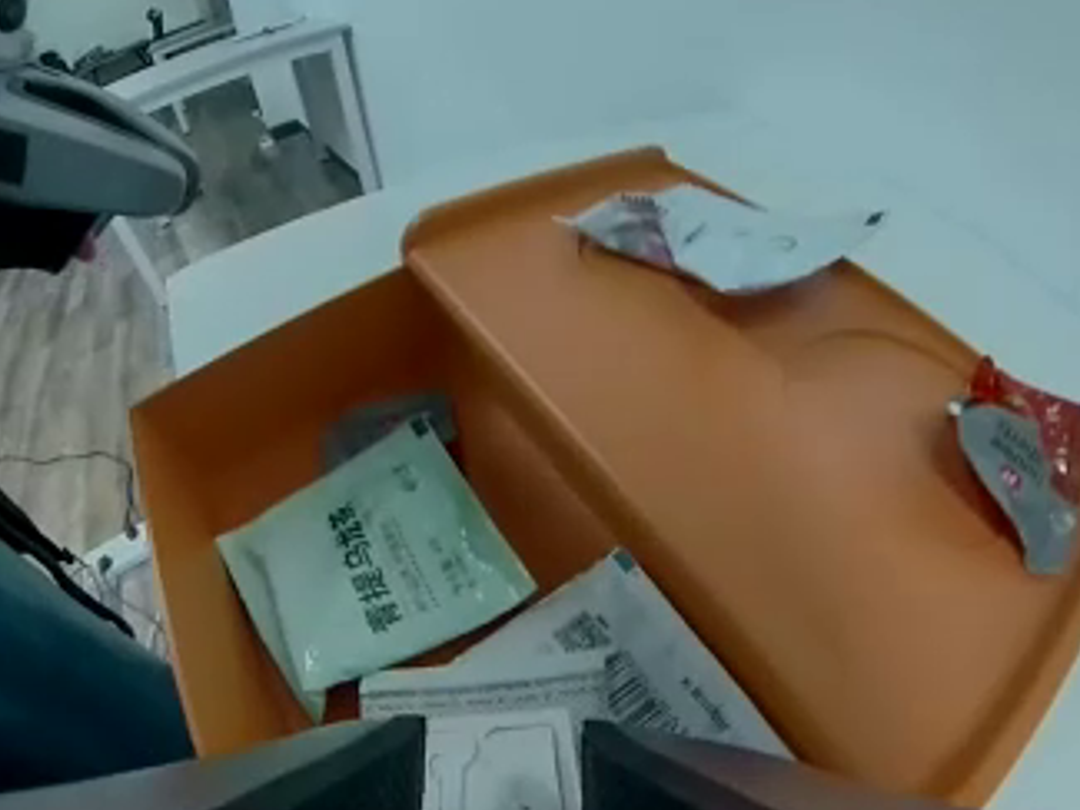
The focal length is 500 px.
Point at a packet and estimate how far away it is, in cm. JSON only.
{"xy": [380, 562], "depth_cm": 17.4}
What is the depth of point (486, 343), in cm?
15.8
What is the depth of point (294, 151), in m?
2.423
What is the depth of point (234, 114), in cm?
304.4
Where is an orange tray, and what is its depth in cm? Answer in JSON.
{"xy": [765, 449], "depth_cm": 12.6}
